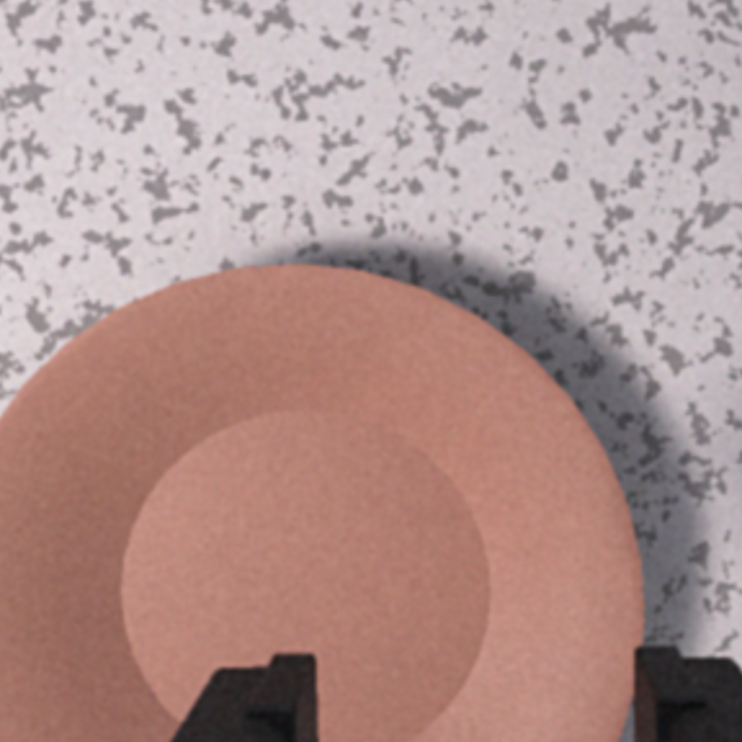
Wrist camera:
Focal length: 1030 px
Input: In the image from the wrist camera, what shift lines the gripper up on the surface at (176, 459)? Give it in cm. Count right and up as positive.
Output: -7.3, 1.7
Input: Does the extended centerline of the gripper come within 2 centimetres of the surface at (385, 699)?
Output: no
Input: How far is the surface at (176, 459) from me, looking through this camera? Give it in cm.
Output: 25.5
Input: Robot, how far are your fingertips from the plate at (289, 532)? Give it in cm.
Output: 11.9
Input: Is the surface at (385, 699) beyond where the jaws end up after a 5 centimetres advance along their pointing direction?
Output: yes
